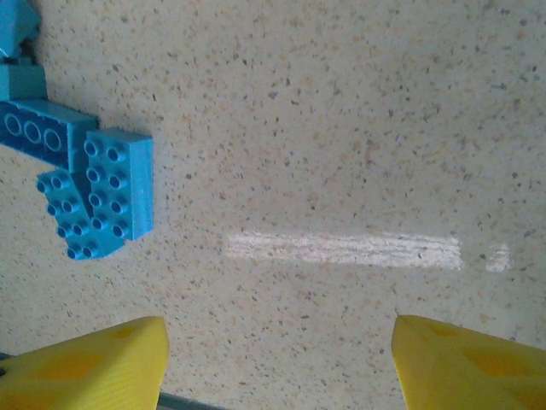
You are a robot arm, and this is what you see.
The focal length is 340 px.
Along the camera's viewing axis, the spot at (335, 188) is 17.1 cm out.
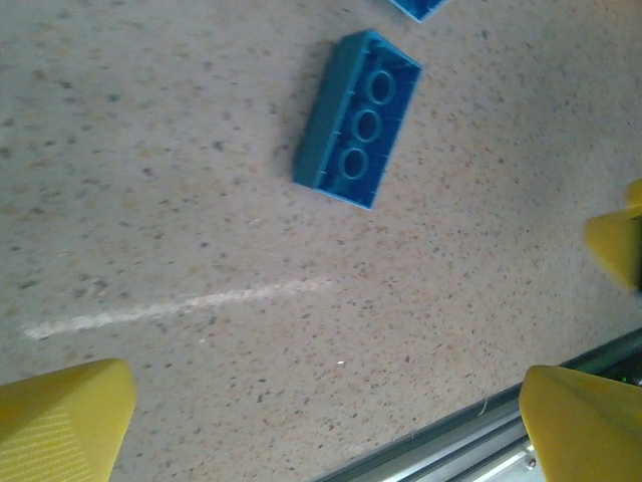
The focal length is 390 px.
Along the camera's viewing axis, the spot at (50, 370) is 14.2 cm out.
